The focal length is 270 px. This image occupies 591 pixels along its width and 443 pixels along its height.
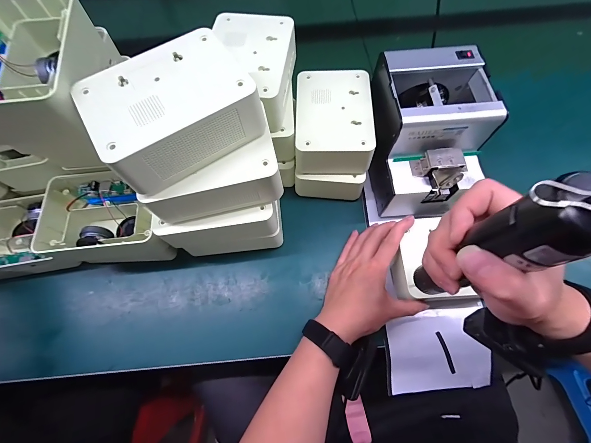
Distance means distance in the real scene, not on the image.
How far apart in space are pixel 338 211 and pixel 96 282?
1.234 feet

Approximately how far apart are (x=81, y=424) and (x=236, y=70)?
54.5 cm

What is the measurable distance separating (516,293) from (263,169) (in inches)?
8.42

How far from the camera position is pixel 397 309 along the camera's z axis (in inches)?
12.92

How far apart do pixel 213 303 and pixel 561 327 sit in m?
0.364

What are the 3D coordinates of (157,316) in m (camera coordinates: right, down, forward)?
(-0.192, 0.132, 0.376)

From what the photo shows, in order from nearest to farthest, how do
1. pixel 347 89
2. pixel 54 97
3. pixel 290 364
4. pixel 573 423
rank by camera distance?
1. pixel 54 97
2. pixel 290 364
3. pixel 347 89
4. pixel 573 423

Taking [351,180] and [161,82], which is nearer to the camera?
[161,82]

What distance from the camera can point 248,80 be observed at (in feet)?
0.764

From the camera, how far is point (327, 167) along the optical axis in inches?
14.73

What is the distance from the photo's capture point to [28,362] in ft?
1.199

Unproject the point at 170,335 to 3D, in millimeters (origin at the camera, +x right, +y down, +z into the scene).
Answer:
(-171, 155, 368)

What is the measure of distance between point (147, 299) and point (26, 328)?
0.181 m

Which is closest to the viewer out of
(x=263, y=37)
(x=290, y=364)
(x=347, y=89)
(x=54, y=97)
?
(x=54, y=97)

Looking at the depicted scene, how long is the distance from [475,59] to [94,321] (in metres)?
0.616

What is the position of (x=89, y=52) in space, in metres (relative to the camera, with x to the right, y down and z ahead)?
(-0.213, -0.176, 0.280)

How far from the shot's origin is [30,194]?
0.416 m

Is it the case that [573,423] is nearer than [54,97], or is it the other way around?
[54,97]

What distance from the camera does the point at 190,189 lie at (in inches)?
10.44

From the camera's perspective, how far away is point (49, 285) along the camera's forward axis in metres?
0.395

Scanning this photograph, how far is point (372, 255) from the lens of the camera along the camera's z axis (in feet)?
1.136

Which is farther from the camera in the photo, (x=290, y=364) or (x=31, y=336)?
(x=31, y=336)

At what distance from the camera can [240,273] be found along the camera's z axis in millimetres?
395
